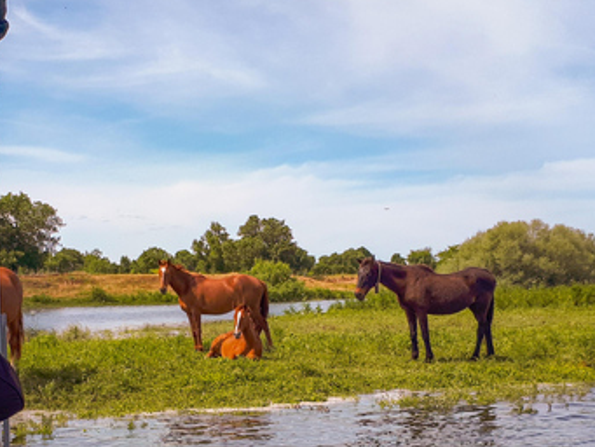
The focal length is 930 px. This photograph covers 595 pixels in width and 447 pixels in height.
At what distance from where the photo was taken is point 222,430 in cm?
780

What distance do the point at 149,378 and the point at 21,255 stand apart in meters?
36.0

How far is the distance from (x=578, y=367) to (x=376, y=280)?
151 inches

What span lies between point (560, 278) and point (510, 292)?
53.1 ft

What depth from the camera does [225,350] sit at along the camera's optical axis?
12877mm

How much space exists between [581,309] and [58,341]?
13815mm

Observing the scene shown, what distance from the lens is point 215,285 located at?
16.0m

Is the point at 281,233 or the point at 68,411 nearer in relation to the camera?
the point at 68,411

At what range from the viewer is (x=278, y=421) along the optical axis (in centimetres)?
823

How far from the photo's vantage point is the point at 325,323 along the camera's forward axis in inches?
823

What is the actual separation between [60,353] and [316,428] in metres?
6.50

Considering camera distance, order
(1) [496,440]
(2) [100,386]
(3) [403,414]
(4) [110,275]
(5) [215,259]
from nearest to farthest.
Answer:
(1) [496,440], (3) [403,414], (2) [100,386], (4) [110,275], (5) [215,259]

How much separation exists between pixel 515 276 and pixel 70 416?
36.1 meters

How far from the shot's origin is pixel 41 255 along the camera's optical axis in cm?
5149

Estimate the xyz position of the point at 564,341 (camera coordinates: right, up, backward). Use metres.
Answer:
(4.13, -1.85, -14.58)

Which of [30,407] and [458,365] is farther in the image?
[458,365]

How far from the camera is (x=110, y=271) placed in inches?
2013

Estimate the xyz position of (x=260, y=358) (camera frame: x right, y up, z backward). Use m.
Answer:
(-0.50, -1.85, -12.52)

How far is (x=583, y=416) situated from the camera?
826cm

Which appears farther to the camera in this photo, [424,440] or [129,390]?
[129,390]

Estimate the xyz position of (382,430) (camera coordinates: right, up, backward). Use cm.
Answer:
(71, -172, -764)

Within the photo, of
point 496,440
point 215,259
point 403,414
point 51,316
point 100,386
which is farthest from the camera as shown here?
point 215,259

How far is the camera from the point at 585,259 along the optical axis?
43.6 m
